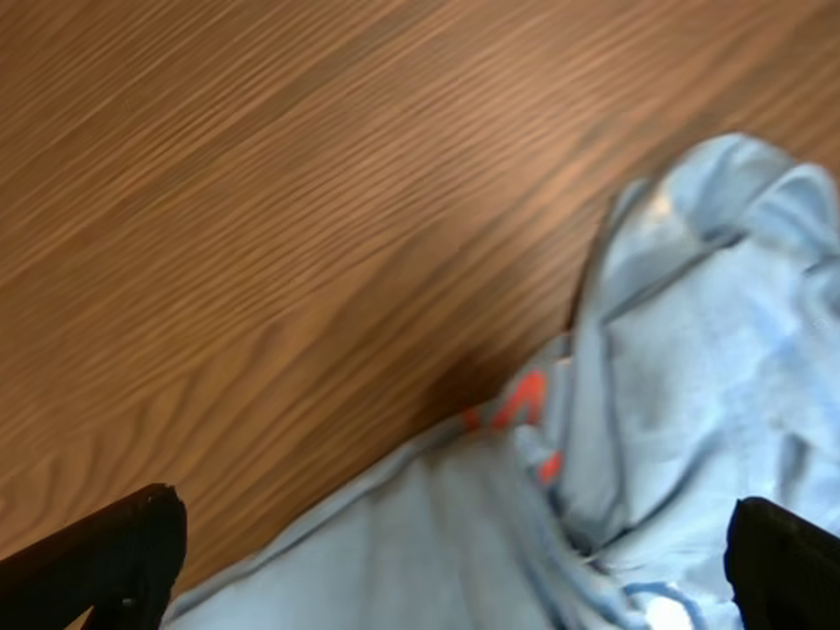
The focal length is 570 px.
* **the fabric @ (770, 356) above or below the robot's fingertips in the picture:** Above
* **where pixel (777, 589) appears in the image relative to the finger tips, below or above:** Below
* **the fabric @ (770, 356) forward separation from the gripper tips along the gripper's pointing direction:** 5.0 inches
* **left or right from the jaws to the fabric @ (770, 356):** Right
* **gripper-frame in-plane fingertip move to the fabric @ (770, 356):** Right: 4.9 inches and down: 1.7 inches
